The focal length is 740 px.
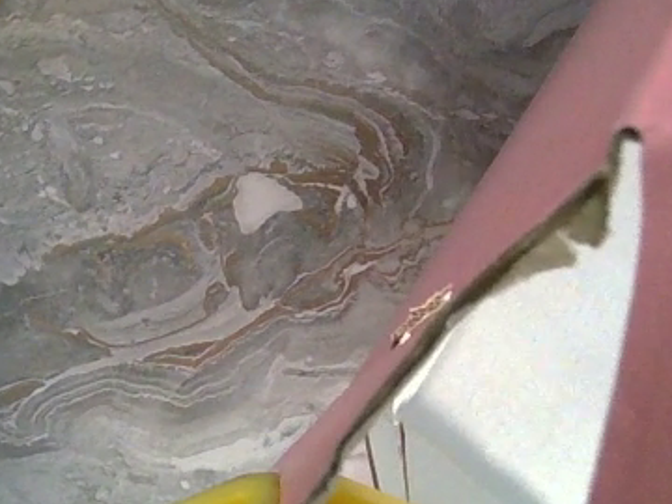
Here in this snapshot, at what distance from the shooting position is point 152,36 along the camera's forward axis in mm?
228

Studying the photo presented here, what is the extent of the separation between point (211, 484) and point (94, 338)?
56 mm

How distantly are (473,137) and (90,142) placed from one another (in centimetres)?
12.6

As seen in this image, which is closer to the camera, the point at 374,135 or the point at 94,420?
the point at 94,420

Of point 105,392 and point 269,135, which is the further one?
point 269,135

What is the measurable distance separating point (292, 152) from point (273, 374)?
0.071 meters

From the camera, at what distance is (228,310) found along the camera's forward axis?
22.6cm

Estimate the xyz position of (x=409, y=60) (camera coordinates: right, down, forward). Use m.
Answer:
(0.024, -0.065, 0.250)

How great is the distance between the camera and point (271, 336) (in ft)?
0.750

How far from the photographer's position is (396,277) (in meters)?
0.241

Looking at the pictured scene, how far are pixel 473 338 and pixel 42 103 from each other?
0.150 metres

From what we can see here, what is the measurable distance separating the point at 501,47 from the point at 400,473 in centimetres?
14.7

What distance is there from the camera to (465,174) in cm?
25.1

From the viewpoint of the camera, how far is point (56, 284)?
21.3 centimetres

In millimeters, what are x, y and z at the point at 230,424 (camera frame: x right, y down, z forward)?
(-32, 53, 223)

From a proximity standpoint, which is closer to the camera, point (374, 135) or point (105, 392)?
point (105, 392)

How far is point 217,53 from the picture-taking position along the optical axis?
233 mm

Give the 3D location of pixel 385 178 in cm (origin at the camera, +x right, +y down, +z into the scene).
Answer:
(1.6, -2.4, 24.3)

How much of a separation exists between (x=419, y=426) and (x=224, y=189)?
9.3cm

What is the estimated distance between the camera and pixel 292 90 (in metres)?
0.238

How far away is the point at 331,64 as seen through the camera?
24.2 centimetres
